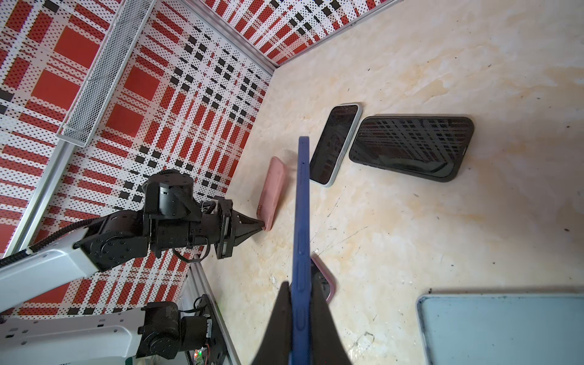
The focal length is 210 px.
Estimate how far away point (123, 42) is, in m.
0.551
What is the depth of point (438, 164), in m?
0.235
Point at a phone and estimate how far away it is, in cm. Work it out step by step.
Pixel: (333, 143)
Edges: (317, 183), (350, 103)
Size in the image = sqrt((350 - 317)^2 + (183 - 103)^2) = 87 px
Actual size: about 15.0 cm
Distance from the camera = focal length * actual size / size in the image = 210 * 15.0 / 87 = 36.2 cm
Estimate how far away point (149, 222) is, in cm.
33.6
